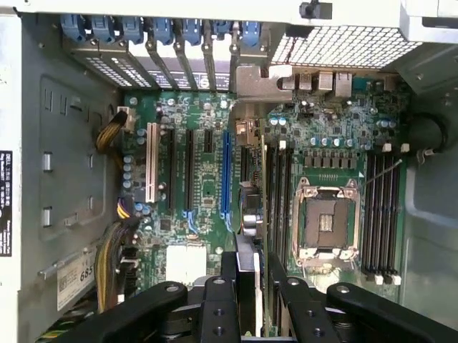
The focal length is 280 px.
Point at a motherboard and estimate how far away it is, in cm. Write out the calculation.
Pixel: (334, 167)
Endpoints: (123, 179), (402, 189)
Span in pixels = sqrt((402 - 123)^2 + (189 - 179)^2) = 279 px
Physical span: about 31.7 cm
Distance = focal length * physical span / span in pixels = 280 * 31.7 / 279 = 31.8 cm
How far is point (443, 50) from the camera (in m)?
0.20
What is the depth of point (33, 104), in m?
0.18
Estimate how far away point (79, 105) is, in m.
0.23
